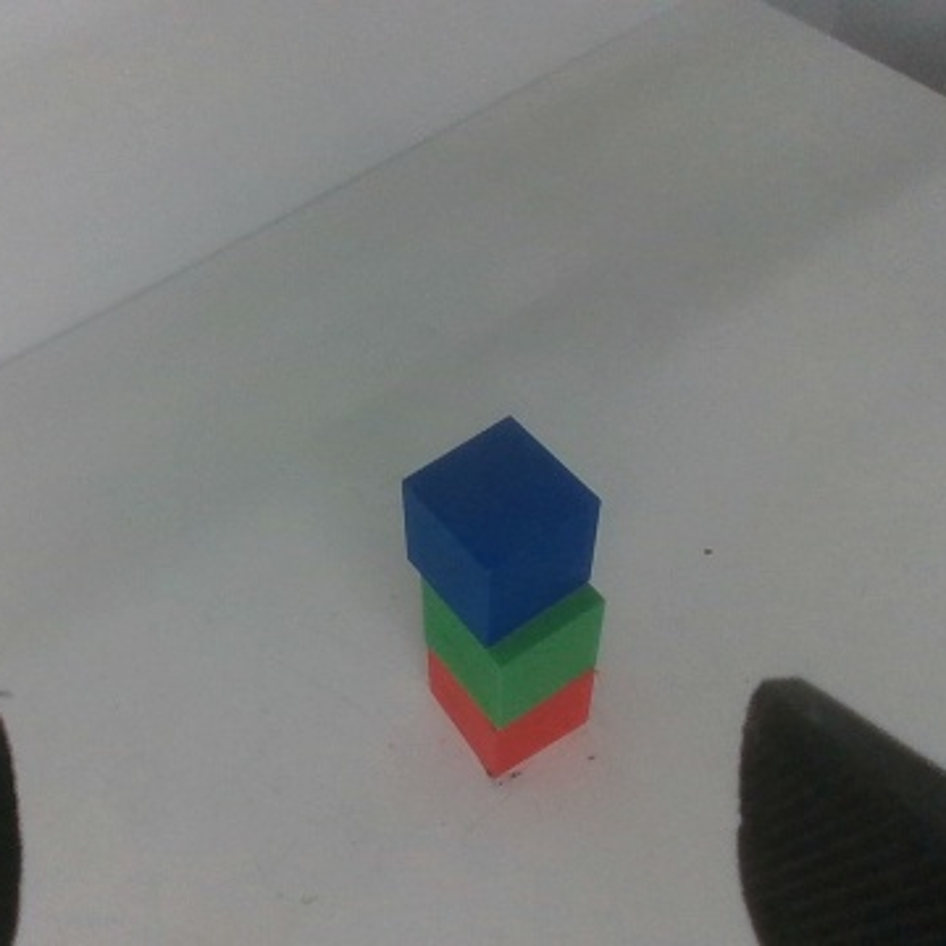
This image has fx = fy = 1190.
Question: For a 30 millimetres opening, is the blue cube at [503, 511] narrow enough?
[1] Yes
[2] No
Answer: 2

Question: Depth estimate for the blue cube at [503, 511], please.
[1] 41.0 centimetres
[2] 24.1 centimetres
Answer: 1

